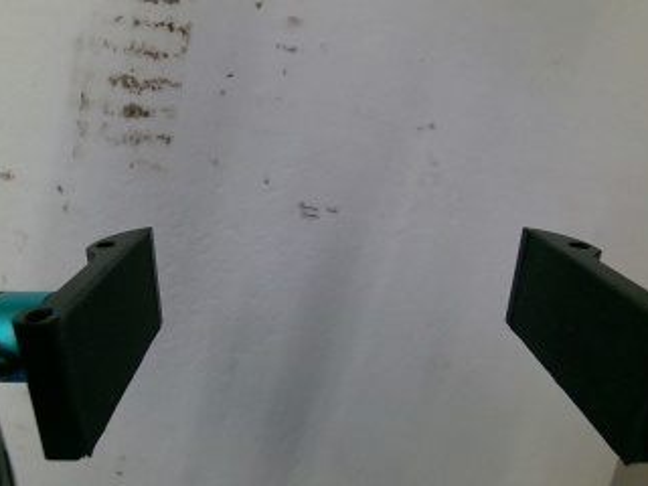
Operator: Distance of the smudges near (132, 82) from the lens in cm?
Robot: around 17.2cm
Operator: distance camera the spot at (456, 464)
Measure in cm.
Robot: around 20.4cm
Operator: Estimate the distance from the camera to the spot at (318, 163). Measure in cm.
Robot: around 18.2cm
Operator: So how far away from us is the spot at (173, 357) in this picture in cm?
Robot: around 18.8cm
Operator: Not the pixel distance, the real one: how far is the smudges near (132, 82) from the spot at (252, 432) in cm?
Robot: around 15.8cm
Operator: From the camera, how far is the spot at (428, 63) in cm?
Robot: around 18.0cm
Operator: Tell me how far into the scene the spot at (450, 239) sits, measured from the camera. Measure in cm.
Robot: around 19.0cm
